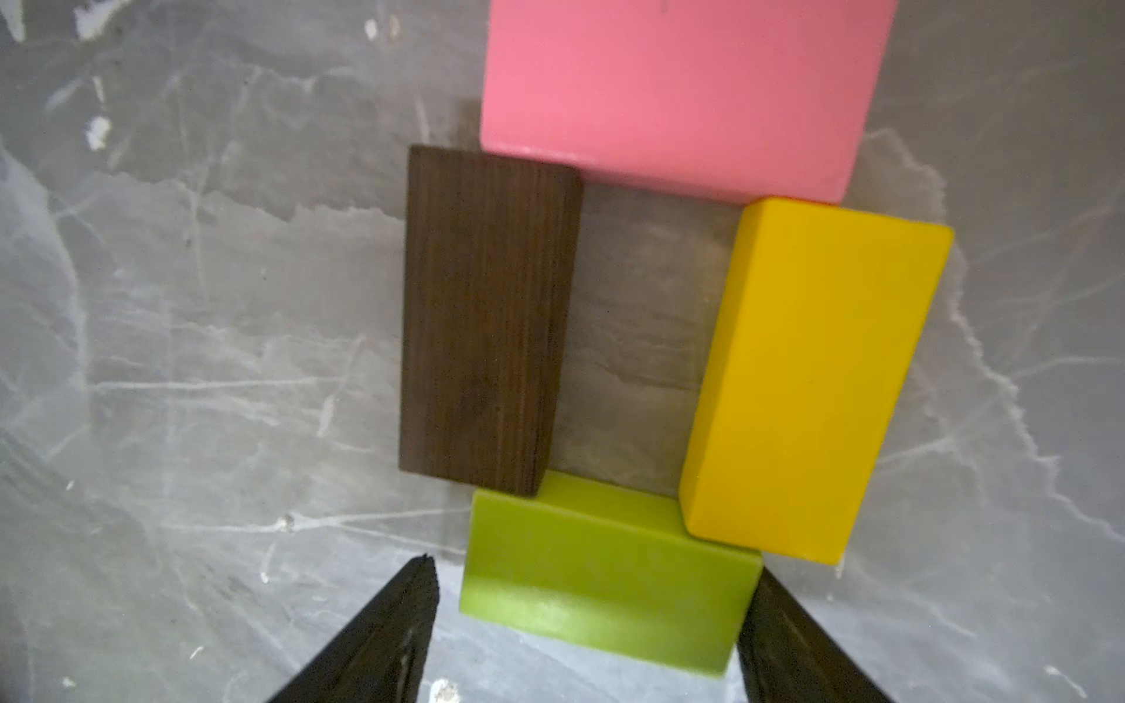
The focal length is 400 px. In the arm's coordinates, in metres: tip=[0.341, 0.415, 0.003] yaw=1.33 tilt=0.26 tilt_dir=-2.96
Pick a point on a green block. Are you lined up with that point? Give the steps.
Green block: at (603, 585)
Going straight down, the gripper lands at: (577, 579)
Gap right in the picture ~ 0.006 m
Gap up in the picture ~ 0.012 m
Picture right, in the arm's axes = (cos(yaw), sin(yaw)) = (cos(1.33), sin(1.33)) = (0.238, 0.971)
Picture up, in the arm's axes = (-sin(yaw), cos(yaw)) = (-0.971, 0.238)
Move = gap right * picture right + gap up * picture up = 0.006 * (0.238, 0.971) + 0.012 * (-0.971, 0.238) = (-0.010, 0.009) m
Target = tip + move = (0.341, 0.415) + (-0.010, 0.009) = (0.331, 0.424) m
Distance to move = sqrt((-0.010)**2 + 0.009**2) = 0.013 m
Lined up (within 0.02 m)? 0.013 < 0.02, so yes
